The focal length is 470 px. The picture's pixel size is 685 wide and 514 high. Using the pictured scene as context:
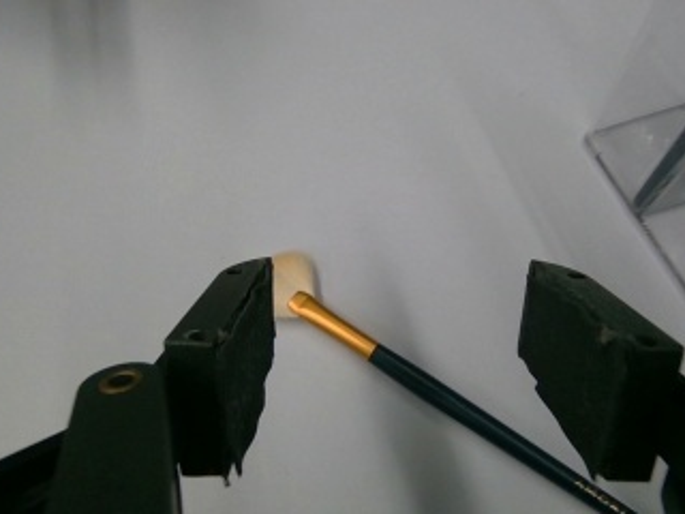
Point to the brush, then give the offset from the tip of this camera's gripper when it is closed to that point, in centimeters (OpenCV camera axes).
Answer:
(414,375), offset (1.2, 3.2, 3.9)

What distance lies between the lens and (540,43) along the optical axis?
219mm

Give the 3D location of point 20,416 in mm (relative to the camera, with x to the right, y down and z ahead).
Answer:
(-115, 57, 167)

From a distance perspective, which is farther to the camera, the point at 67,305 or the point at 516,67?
the point at 516,67

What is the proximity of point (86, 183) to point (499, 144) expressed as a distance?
0.603ft

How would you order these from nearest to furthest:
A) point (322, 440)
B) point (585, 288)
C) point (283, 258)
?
1. point (585, 288)
2. point (322, 440)
3. point (283, 258)

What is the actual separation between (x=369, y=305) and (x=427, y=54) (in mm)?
131

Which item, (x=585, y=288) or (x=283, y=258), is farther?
(x=283, y=258)

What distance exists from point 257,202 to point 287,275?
0.042 m

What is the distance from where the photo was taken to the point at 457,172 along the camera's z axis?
0.191 m

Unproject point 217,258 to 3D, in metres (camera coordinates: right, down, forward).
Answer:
(-0.050, 0.000, 0.187)

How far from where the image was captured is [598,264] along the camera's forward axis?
0.167 metres

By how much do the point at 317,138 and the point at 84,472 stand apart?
175mm

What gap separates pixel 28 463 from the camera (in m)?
0.062

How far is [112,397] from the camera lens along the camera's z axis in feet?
0.211

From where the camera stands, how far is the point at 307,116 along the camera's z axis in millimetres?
215

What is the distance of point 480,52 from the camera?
0.221 m

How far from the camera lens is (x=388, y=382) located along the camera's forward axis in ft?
0.515
